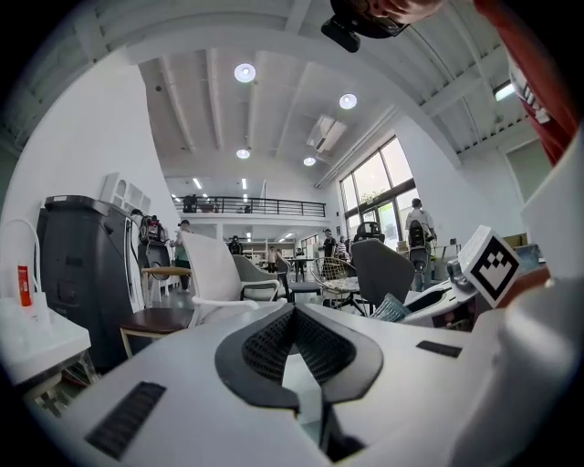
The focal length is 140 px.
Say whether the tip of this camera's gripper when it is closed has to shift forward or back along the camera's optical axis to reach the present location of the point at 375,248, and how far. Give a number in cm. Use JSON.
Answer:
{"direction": "forward", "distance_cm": 54.3}

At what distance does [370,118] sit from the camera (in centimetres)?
338.7

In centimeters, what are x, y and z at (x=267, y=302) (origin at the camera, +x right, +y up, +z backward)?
(-15.2, -46.5, -89.2)

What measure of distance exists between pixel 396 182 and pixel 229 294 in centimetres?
495.9

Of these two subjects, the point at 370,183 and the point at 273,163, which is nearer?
the point at 370,183

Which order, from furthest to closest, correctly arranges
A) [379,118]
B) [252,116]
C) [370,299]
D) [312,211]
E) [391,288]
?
[312,211] > [252,116] > [379,118] > [370,299] > [391,288]

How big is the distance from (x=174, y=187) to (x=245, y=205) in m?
3.44

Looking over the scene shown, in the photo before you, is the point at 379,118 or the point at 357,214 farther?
the point at 357,214

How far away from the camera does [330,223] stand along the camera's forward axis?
251.84 inches

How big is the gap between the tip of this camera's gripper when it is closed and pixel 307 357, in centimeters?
4.6

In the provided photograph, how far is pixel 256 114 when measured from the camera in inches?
157.09

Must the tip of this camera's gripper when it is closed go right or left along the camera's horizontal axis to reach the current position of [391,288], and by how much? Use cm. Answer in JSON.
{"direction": "right", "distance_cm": 52.1}

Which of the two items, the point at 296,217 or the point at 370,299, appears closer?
the point at 370,299

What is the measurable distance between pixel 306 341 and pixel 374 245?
716mm

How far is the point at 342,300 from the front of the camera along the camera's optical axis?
1693 millimetres

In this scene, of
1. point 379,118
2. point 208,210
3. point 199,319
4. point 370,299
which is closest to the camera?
point 199,319

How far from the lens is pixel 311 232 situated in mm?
6906

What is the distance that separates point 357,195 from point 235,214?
16.382ft

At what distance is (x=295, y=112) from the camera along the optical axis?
3975 millimetres

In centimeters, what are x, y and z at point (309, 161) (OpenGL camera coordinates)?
(81.6, 301.8, -525.6)

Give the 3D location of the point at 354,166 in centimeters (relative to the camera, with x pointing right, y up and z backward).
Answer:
(258.3, 275.6, -490.4)

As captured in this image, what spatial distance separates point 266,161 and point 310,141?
2244 mm

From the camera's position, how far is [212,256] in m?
0.72

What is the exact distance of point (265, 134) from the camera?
487.3 centimetres

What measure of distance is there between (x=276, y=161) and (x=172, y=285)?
6.25 m

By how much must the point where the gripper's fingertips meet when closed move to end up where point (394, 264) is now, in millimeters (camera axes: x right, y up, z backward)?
(501, -88, -462)

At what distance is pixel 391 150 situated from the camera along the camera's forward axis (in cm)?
346.5
